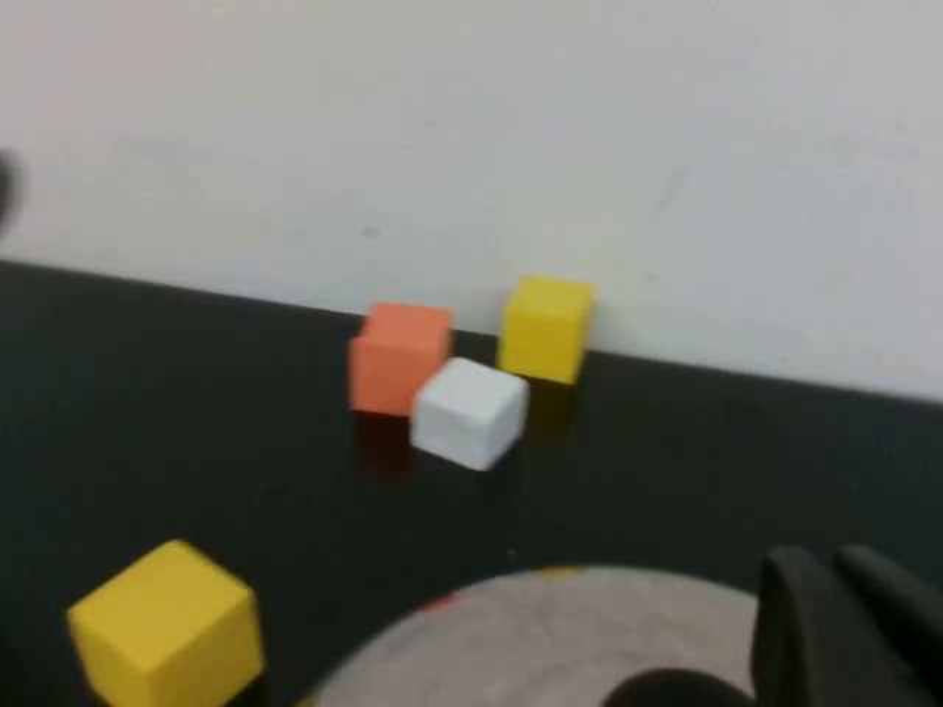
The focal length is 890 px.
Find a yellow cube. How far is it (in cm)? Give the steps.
Pixel: (541, 345)
Opposite edges: (536, 376), (554, 280)
Size in the image = sqrt((554 - 536)^2 + (376 - 280)^2) = 98 px
Actual size ≈ 4.6 cm
Distance = focal length * actual size / size in the image = 890 * 4.6 / 98 = 41.8 cm
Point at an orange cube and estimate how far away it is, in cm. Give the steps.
Pixel: (401, 346)
Opposite edges: (392, 415), (405, 303)
Size in the image = sqrt((405 - 392)^2 + (415 - 303)^2) = 113 px
Actual size ≈ 5.0 cm
Distance = focal length * actual size / size in the image = 890 * 5.0 / 113 = 39.4 cm
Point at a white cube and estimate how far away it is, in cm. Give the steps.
Pixel: (469, 411)
Opposite edges: (417, 396), (520, 431)
Size in the image = sqrt((520 - 417)^2 + (431 - 396)^2) = 109 px
Actual size ≈ 4.6 cm
Distance = focal length * actual size / size in the image = 890 * 4.6 / 109 = 37.6 cm
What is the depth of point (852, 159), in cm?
37.0
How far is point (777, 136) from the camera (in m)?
0.372
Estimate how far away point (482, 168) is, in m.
0.411
